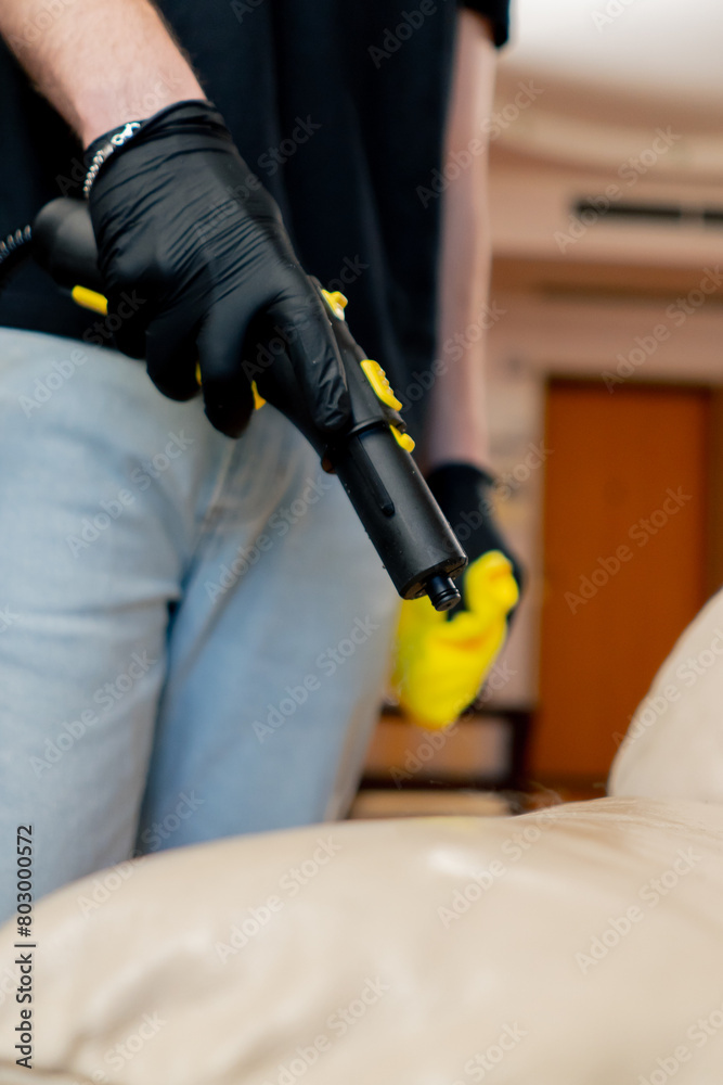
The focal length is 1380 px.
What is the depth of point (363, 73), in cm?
94.0
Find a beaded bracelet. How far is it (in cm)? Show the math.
Location: (107, 150)
Opposite edges: (82, 193), (130, 120)
Size in the image = sqrt((130 - 82)**2 + (193 - 120)**2) = 87 px
Real size ~ 4.5 cm
Depth = focal length * real size / size in the image = 1380 * 4.5 / 87 = 71.4 cm
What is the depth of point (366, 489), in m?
0.677
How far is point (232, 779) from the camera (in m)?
0.877
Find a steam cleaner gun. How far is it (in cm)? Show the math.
Location: (349, 451)
Opposite edges: (47, 204), (466, 559)
Size in the image = sqrt((466 - 47)**2 + (559 - 204)**2) = 549 px
Real size ~ 27.5 cm
Depth = focal length * real size / size in the image = 1380 * 27.5 / 549 = 69.1 cm
